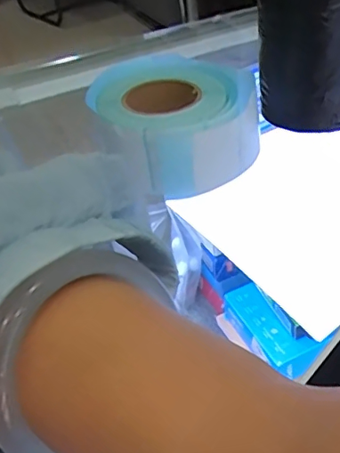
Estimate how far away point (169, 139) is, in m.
0.28
